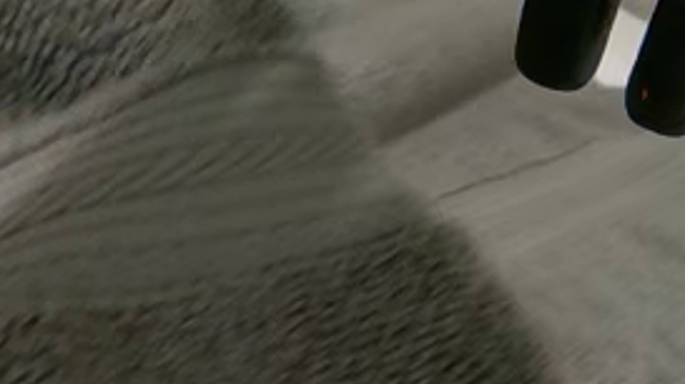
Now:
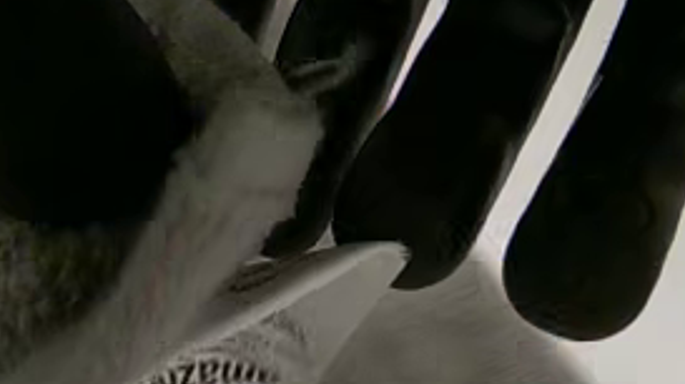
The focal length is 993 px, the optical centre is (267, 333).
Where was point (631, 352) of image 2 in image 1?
out of view
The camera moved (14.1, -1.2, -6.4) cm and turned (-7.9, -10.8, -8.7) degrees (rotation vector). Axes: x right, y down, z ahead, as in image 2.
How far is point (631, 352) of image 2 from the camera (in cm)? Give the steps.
In image 1: out of view, so can't triangulate
Estimated depth ≈ 36.0 cm
